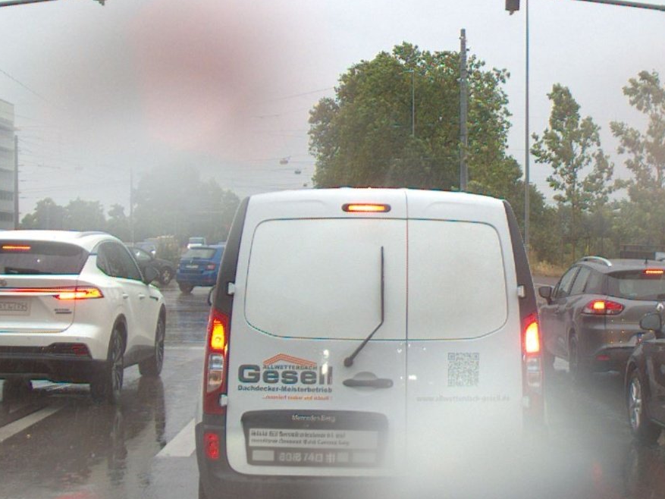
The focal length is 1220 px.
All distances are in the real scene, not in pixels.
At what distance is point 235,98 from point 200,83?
176mm

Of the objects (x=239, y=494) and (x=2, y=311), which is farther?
(x=2, y=311)

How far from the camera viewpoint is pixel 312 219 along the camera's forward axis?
19.1ft

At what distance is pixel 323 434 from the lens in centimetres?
571

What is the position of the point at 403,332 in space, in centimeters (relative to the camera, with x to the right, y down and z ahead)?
(34, 37, 573)

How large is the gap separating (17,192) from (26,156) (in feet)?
1.05

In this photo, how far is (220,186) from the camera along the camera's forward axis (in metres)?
5.82

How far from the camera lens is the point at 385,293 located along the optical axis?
5.77m

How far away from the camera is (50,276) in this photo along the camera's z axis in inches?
450

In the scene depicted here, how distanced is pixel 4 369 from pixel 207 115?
20.4 ft

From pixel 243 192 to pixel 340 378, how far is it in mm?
953

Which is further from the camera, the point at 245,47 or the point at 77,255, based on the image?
the point at 77,255

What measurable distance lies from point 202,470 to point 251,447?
0.25m

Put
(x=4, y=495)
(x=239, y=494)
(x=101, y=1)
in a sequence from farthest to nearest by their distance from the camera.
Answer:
(x=101, y=1) > (x=4, y=495) > (x=239, y=494)

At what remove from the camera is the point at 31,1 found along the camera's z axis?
914 inches

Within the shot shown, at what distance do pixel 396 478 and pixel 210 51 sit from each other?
82.4 inches

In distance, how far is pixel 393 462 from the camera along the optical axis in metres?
5.69

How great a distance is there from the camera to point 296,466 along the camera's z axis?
571cm

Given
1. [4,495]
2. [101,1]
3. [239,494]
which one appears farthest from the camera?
[101,1]

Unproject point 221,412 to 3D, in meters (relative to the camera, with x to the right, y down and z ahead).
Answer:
(-0.52, 0.73, 5.76)

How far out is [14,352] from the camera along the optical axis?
11.3 m

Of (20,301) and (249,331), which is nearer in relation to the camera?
(249,331)

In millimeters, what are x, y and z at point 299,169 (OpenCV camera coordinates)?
(-153, -361, 5826)
